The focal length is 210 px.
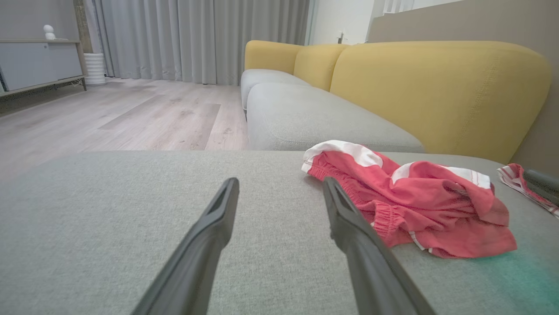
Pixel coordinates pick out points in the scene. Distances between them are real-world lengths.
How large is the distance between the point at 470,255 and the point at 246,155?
340 millimetres

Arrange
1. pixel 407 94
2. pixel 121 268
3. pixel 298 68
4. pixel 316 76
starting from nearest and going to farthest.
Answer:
pixel 121 268 < pixel 407 94 < pixel 316 76 < pixel 298 68

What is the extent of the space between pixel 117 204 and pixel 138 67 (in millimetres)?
3727

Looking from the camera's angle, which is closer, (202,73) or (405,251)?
(405,251)

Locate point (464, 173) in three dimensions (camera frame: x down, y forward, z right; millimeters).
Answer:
(8, 242, 216)

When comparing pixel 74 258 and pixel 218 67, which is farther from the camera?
pixel 218 67

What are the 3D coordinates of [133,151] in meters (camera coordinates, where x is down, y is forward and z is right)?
(-0.029, 0.385, -0.266)

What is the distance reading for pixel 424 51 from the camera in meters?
0.805

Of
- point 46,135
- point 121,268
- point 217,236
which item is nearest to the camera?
point 217,236

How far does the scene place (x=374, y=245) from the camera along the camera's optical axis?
2.71 inches

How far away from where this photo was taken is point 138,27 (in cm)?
285.6

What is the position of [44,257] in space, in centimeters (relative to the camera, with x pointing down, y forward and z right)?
(7.9, 17.5, -20.6)

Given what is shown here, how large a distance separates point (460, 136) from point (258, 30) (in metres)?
3.263

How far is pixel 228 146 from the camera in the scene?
1315mm

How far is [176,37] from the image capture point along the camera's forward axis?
3004 mm

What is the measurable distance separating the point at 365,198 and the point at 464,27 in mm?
1195

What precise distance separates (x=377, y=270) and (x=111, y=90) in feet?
10.093

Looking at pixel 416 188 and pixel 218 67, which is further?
pixel 218 67

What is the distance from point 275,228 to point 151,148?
3.992 ft

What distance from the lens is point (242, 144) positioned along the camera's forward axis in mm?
1371

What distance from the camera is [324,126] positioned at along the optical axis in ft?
2.212

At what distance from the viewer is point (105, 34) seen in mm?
2803

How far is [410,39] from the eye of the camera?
123.3 centimetres
